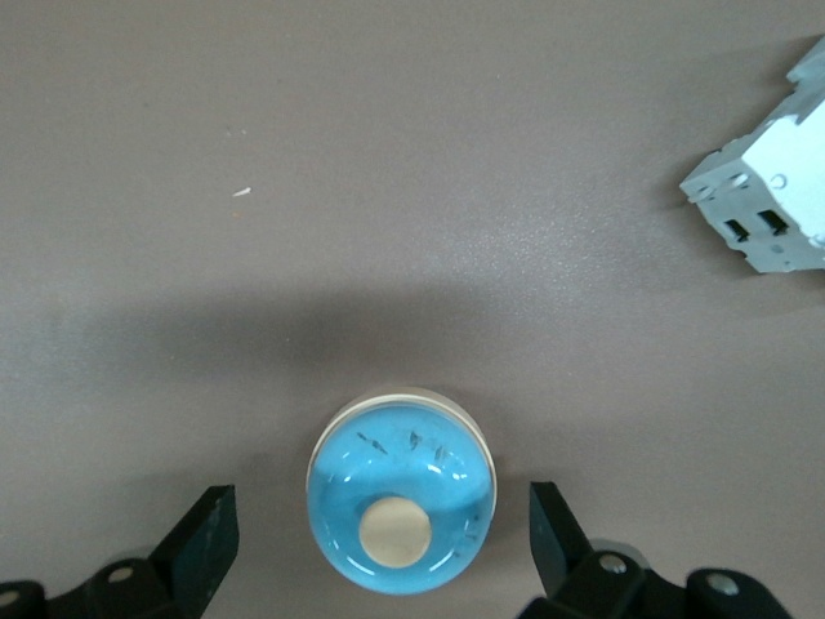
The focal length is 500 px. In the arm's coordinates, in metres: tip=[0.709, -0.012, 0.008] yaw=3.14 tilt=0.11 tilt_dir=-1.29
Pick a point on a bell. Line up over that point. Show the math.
Bell: pixel (401, 491)
Spot straight below the gripper: (382, 493)
Offset right in the picture ≈ 0.007 m
Offset up in the picture ≈ 0.009 m
Picture right, in the arm's axes = (cos(yaw), sin(yaw)) = (cos(3.14), sin(3.14)) = (-1.000, 0.002)
Picture up, in the arm's axes = (-sin(yaw), cos(yaw)) = (-0.002, -1.000)
Move = offset right × picture right + offset up × picture up = 0.007 × (-1.000, 0.002) + 0.009 × (-0.002, -1.000) = (-0.007, -0.009) m
Target = tip + move = (0.709, -0.012) + (-0.007, -0.009) = (0.702, -0.021) m
Distance to move = √((-0.007)² + (-0.009)²) = 0.011 m
Lined up before the move (within 0.02 m)? 0.011 < 0.02, so yes
